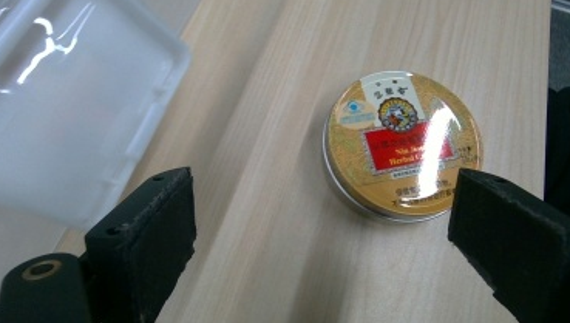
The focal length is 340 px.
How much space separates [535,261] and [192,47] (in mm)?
179

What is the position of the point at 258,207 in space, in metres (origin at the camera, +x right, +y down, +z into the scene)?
(-0.012, 0.022, 0.157)

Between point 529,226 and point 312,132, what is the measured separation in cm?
11.3

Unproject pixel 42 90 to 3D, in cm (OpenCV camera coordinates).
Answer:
(-6.6, -1.9, 9.2)

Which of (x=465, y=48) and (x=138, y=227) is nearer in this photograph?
(x=138, y=227)

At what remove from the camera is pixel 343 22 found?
0.652 feet

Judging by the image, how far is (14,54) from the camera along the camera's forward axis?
3.39 inches

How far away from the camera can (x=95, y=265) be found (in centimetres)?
6.4

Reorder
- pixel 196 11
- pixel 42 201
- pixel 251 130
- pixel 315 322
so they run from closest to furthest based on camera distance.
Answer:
pixel 42 201
pixel 315 322
pixel 251 130
pixel 196 11

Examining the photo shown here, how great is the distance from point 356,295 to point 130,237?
0.110m

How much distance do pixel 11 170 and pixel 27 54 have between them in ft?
0.100

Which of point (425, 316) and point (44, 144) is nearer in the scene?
point (44, 144)

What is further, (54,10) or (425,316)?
(425,316)

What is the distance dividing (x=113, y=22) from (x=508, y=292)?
0.432 feet

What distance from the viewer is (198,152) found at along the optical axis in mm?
165

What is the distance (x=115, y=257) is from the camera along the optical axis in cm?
6.3

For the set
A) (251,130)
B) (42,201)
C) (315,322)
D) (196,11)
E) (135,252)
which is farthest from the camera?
(196,11)

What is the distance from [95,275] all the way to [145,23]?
83mm

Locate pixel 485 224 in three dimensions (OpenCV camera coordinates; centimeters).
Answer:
(5.0, 1.6, 8.2)

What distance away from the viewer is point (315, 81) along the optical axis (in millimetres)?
183

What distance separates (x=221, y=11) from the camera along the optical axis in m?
0.197

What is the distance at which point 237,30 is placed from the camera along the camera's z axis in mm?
193

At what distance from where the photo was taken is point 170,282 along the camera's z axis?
0.258 ft
